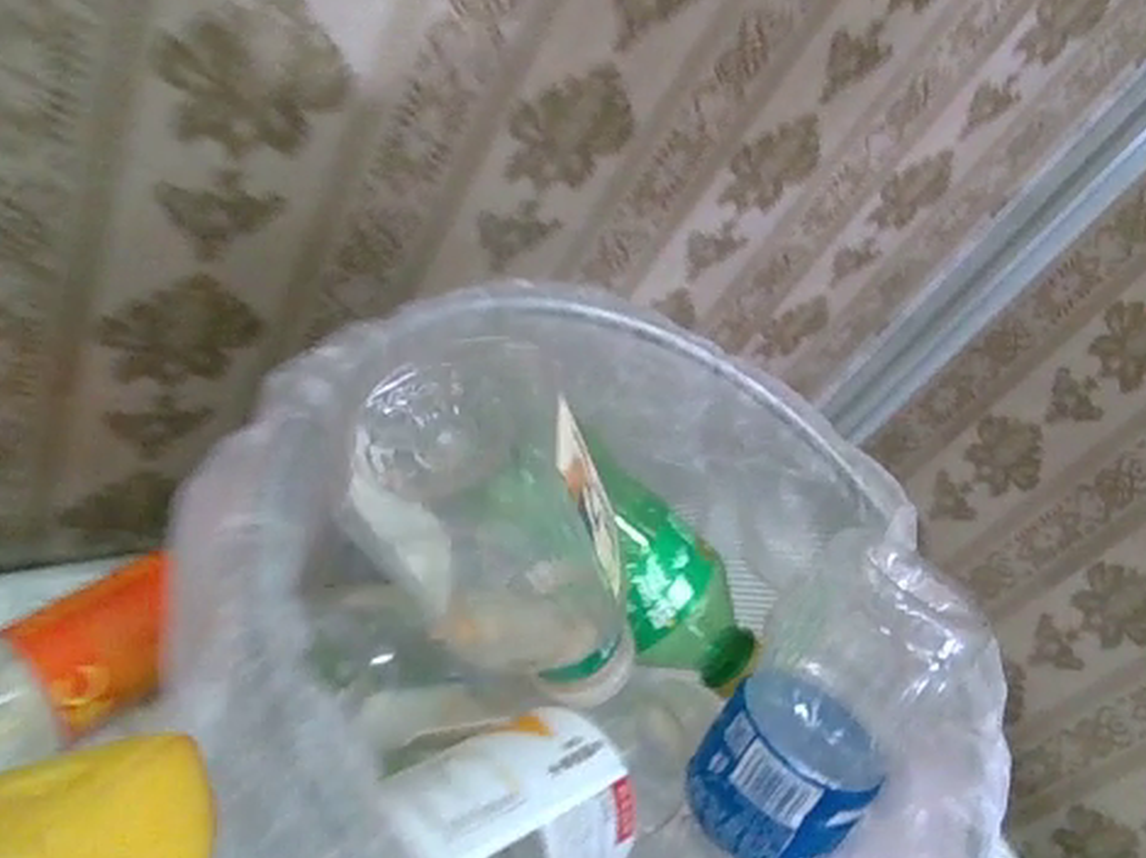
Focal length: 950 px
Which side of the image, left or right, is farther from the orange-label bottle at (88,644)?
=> Right
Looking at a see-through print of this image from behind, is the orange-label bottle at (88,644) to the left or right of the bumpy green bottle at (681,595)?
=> Right
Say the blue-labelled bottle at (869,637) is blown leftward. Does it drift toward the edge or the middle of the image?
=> The middle
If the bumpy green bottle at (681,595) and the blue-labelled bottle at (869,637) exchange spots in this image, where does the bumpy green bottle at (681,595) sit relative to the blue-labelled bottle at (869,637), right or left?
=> Right
